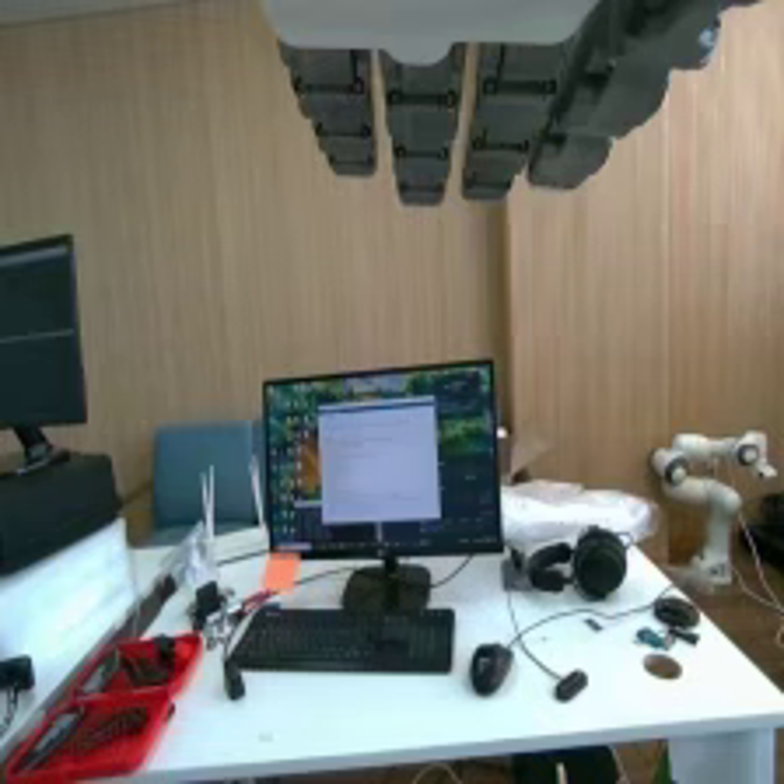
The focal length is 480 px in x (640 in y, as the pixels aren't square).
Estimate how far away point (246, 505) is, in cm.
242.3
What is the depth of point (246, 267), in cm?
274.0
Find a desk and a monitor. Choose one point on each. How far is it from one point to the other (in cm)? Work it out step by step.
Desk: at (418, 701), depth ~ 81.2 cm
Monitor: at (383, 463), depth ~ 108.7 cm
Offset in the image plane ~ 28.2 cm
Depth offset = 108.7 - 81.2 = 27.5 cm
Total distance = sqrt(offset in the image plane**2 + depth offset**2) = sqrt(28.2**2 + 27.5**2) = 39.4 cm
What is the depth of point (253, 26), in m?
2.64
